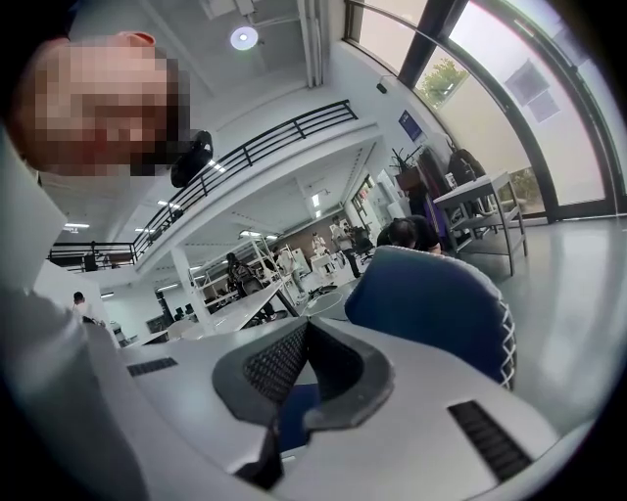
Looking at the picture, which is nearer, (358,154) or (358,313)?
(358,313)

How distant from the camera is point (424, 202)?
5.721ft

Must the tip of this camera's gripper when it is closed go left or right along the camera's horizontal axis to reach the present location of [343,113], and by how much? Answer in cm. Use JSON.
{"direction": "right", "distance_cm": 73.6}

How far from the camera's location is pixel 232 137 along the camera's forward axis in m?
3.010

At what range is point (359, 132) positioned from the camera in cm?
239.5

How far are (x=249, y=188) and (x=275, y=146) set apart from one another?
1.129 metres

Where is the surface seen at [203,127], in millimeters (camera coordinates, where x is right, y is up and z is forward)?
(-2781, 3110, 2673)

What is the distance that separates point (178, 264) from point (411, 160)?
5189mm

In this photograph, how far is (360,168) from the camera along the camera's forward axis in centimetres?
392.8

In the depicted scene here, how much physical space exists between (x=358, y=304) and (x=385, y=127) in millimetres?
3258

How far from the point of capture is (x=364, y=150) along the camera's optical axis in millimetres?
3113

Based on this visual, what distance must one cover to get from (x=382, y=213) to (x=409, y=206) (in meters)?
1.098

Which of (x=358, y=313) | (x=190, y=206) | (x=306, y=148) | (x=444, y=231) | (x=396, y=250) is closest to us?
(x=396, y=250)

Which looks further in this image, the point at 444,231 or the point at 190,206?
the point at 190,206

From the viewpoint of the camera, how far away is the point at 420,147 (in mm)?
1613

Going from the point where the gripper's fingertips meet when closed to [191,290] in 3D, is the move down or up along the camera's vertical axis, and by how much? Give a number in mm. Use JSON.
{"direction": "down", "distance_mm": 955}

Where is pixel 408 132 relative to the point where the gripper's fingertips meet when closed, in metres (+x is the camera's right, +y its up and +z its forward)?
(1.553, 1.887, 1.638)

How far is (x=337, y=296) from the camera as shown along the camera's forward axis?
2.281 m

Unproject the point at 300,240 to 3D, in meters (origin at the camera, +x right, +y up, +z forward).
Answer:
(-0.505, 0.352, 7.009)

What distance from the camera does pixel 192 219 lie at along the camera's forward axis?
272.3cm

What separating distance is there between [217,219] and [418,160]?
381.7 cm

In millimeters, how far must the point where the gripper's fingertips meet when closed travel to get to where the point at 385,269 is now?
161

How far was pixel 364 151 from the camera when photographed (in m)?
3.141

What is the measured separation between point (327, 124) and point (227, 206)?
275.7cm

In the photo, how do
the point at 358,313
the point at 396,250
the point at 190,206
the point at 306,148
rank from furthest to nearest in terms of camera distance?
the point at 190,206 → the point at 306,148 → the point at 358,313 → the point at 396,250

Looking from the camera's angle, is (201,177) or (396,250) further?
(201,177)

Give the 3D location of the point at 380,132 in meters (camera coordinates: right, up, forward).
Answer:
(1.389, 2.296, 2.345)
